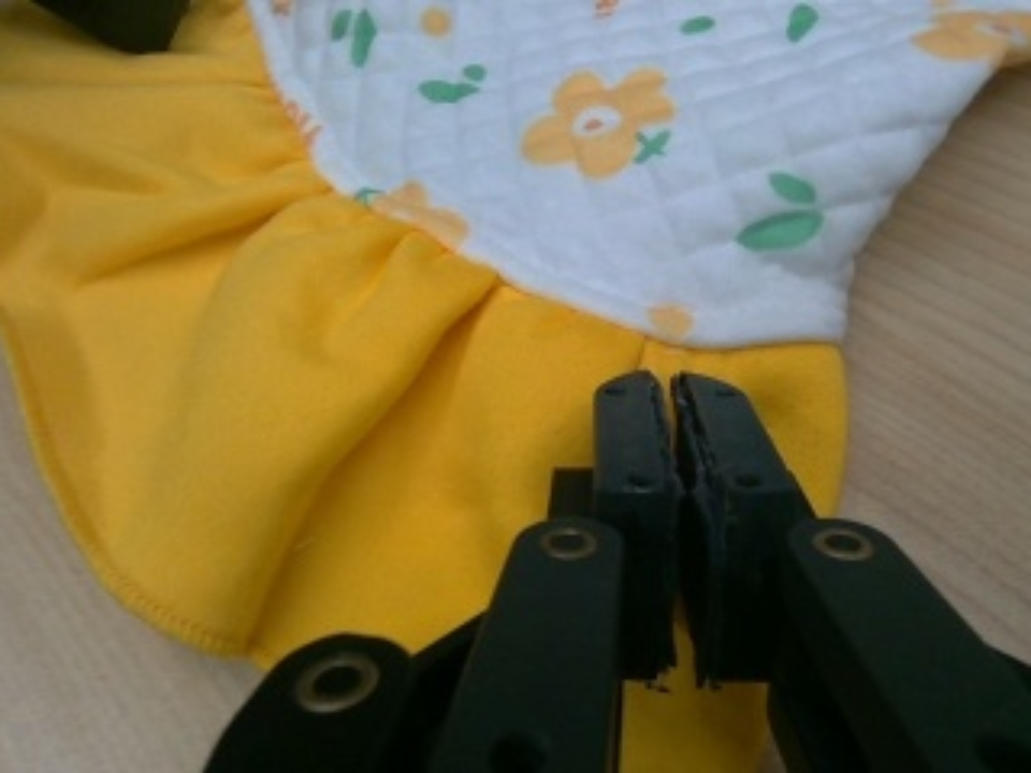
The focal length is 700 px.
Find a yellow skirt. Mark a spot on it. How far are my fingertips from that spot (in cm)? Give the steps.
Where the fingertips would meet: at (660, 426), depth ~ 11.2 cm
Yellow skirt: at (307, 394), depth ~ 9.7 cm
Forward = object depth - fingertip depth = 9.7 - 11.2 = -1.5 cm
Right of the fingertips ~ -5.0 cm
Down from the fingertips ~ -0.5 cm
Distance = sqrt(forward**2 + right**2 + down**2) = sqrt((-1.5)**2 + (-5.0)**2 + (-0.5)**2) = 5.2 cm
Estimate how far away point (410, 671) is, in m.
0.057
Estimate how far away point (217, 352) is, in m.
0.102
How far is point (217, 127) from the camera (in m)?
0.151
